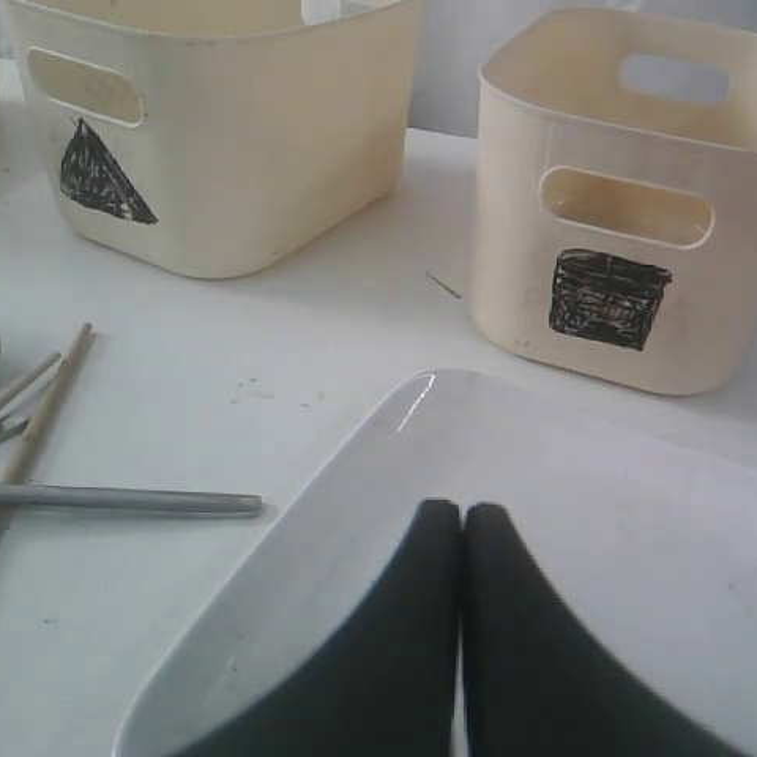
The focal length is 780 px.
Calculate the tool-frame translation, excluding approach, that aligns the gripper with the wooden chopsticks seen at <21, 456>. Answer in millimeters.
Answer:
Left: 189 mm, down: 92 mm.
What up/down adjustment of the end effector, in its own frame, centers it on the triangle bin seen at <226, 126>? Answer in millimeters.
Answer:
Up: 36 mm.
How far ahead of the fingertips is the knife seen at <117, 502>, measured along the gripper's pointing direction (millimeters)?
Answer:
Around 180 mm.
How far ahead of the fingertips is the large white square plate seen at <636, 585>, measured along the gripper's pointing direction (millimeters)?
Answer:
Around 161 mm.
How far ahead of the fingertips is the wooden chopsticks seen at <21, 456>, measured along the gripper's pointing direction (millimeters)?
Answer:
Around 204 mm.
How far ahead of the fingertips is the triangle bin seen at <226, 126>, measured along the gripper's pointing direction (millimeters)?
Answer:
Around 330 mm.
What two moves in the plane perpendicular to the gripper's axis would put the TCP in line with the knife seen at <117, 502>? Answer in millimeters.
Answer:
Left: 139 mm, down: 101 mm.
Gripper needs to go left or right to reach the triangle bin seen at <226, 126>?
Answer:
Left.
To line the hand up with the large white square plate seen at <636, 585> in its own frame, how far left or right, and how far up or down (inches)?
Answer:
Right: 2.9 in, down: 5.1 in.
